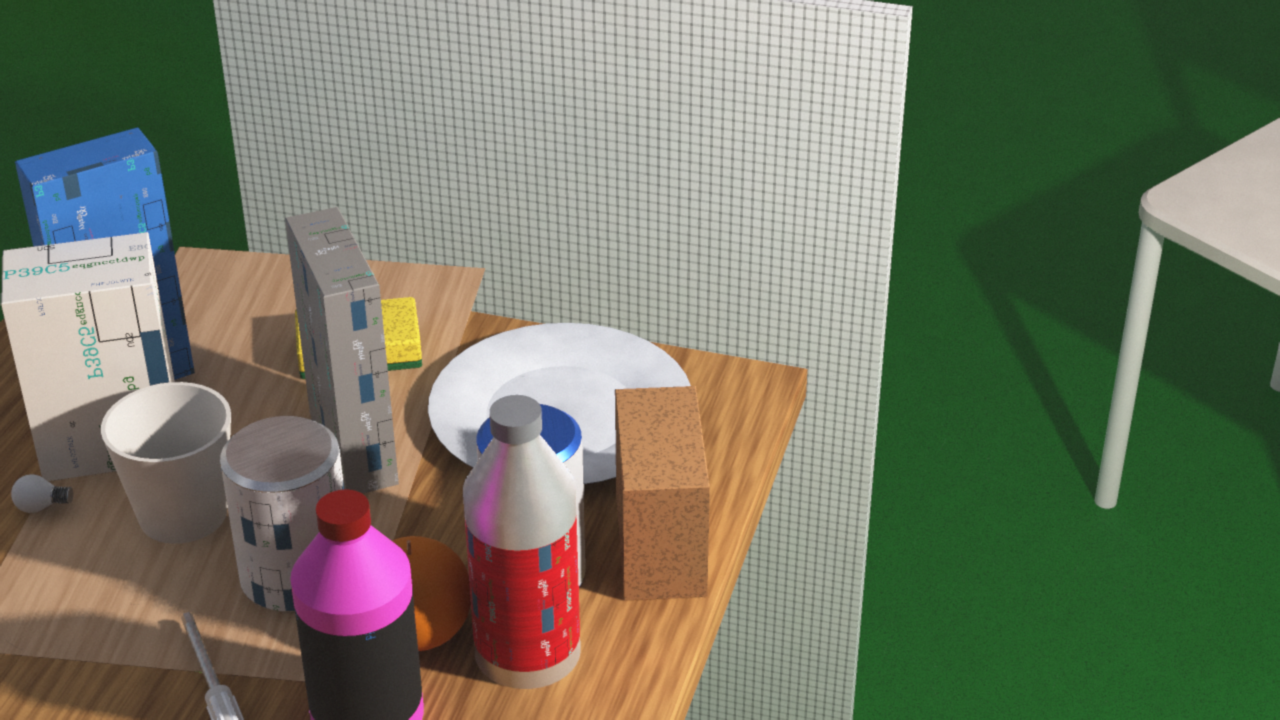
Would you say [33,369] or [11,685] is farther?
[33,369]

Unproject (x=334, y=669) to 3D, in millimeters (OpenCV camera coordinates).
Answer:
(-177, 179, 1177)

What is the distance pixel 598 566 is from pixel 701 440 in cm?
11.7

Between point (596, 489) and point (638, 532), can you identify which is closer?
point (638, 532)

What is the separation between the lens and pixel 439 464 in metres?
1.437

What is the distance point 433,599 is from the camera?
124.9cm

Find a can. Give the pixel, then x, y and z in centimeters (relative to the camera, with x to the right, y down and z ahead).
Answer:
[276,500], at (-22.4, 8.7, 125.5)

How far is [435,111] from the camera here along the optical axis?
6.095 feet

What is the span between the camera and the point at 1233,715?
2347 mm

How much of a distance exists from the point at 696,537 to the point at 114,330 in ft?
1.363

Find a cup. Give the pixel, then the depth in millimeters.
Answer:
(177,483), 1329 millimeters

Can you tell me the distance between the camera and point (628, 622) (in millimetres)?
1309

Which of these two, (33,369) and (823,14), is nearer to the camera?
(33,369)

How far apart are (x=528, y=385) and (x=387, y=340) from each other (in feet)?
0.363

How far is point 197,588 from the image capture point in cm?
133.5

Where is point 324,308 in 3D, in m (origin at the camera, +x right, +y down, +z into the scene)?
(-0.204, -0.033, 1.312)

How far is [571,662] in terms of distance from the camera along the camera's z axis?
1.270m

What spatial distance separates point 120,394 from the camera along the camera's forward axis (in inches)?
54.87

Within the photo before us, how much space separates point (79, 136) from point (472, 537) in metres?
2.404
